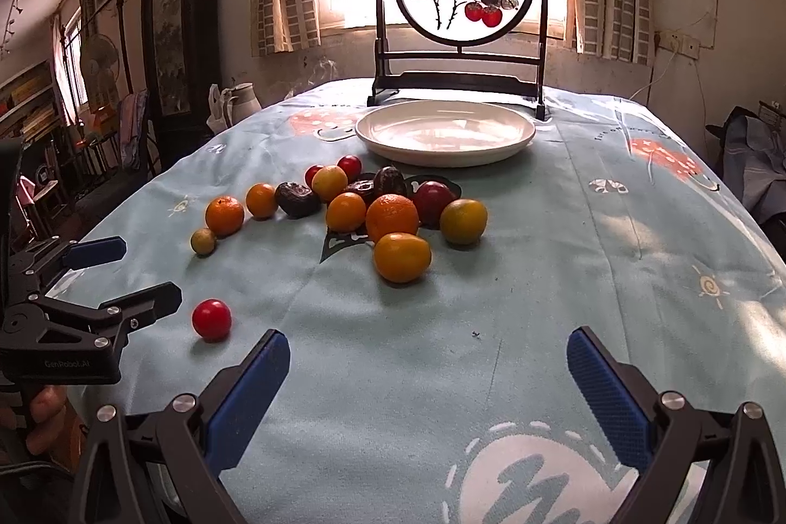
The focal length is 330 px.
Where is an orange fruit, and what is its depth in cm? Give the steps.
Location: (390, 213)
Endpoints: (365, 222), (416, 210)
Size in pixels = √((416 − 365)² + (222 − 210)²) = 52 px
Real size ≈ 4.4 cm
Distance = focal length × real size / size in pixels = 330 × 4.4 / 52 = 27.9 cm
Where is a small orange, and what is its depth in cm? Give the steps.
Location: (345, 216)
Endpoints: (343, 233), (348, 192)
Size in pixels = √((348 − 343)² + (233 − 192)²) = 41 px
Real size ≈ 3.8 cm
Distance = focal length × real size / size in pixels = 330 × 3.8 / 41 = 30.6 cm
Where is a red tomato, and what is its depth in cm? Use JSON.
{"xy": [212, 319], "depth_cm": 19.2}
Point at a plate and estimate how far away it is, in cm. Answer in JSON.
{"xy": [417, 132], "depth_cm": 49.4}
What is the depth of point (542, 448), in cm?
13.5
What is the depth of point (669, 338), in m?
0.180
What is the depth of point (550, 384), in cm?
16.9
